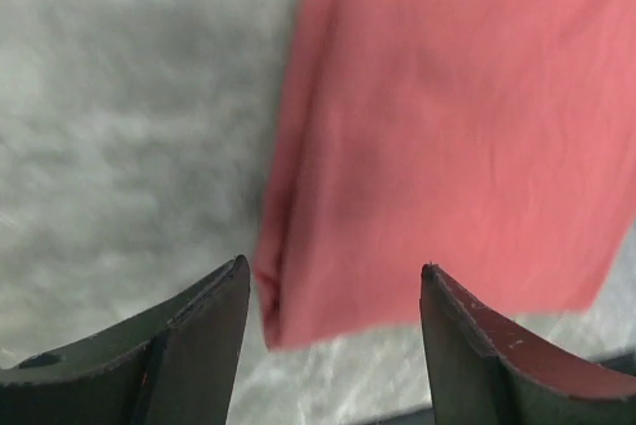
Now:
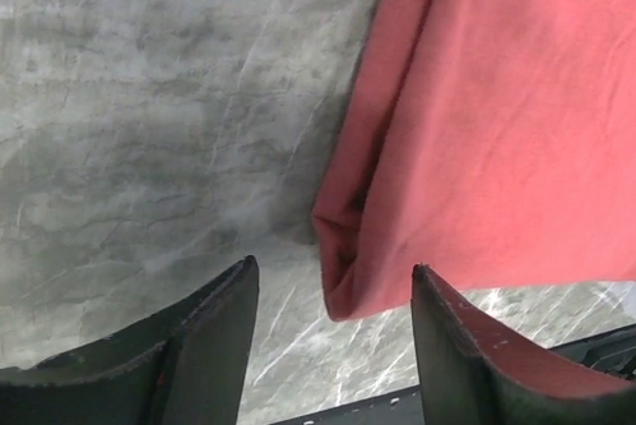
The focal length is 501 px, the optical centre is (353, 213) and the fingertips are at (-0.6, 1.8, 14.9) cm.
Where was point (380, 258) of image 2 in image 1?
[303, 299]
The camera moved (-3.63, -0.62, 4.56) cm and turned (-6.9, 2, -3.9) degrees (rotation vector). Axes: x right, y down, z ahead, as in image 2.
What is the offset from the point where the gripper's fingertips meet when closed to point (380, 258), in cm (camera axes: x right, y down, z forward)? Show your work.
Match in image 1: (303, 299)
Lens distortion: small
Without the rotation = (303, 299) rotated by (6.9, -2, 3.9) degrees = (282, 234)
Shift in x = 282 - 380 = -98 px
Pixels from centre = 282 - 353 = -71 px
Depth = (focal length · move right - pixels from centre · move ahead) / shift = (501 · (-3.63) - (-71) · 4.56) / (-98) = (-1818.63 - (-323.76)) / (-98) = -1494.87 / (-98) = 15.3 cm
Right of the camera = (x - centre x) · depth / focal length = (380 - 353) · 15.3 / 501 = 0.8 cm
Down from the camera = (y - centre y) · depth / focal length = (258 - 213) · 15.3 / 501 = 1.4 cm
From the fingertips = (right, down, depth) - fingertips = (0.8, 1.4, 15.3) - (-0.6, 1.8, 14.9) = (1.4, -0.4, 0.4) cm
Between the fingers? maybe
